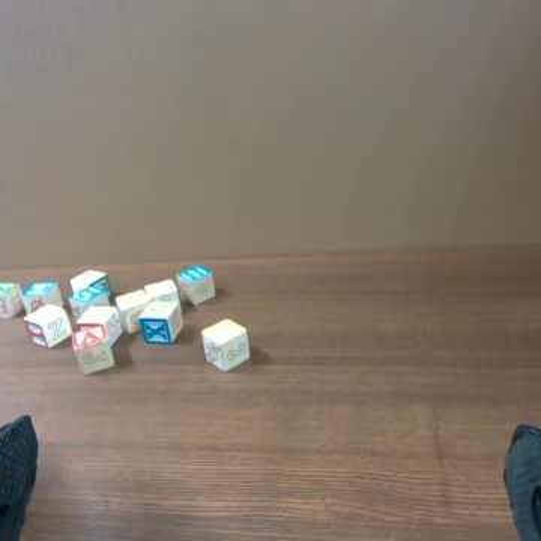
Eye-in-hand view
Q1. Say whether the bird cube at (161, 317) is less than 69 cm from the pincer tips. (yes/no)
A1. yes

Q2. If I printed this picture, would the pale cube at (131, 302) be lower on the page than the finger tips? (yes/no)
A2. No.

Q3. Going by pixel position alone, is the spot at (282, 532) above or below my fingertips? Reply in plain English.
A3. The spot at (282, 532) appears below the fingertips in the frame.

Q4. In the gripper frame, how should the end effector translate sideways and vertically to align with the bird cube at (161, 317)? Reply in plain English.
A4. The alignment correction needed for the bird cube at (161, 317) in the tool frame is 10.6 cm left and 16.1 cm down.

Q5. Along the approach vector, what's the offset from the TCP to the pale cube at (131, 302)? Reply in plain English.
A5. Depth-wise, along the approach, the pale cube at (131, 302) lies in front of the fingers by 35.5 cm.

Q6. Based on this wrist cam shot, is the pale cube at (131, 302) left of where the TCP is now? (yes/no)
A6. yes

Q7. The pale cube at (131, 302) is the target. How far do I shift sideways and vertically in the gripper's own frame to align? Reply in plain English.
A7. Aligning the claw with the pale cube at (131, 302) in the gripper frame takes 14.3 cm left and 16.2 cm down.

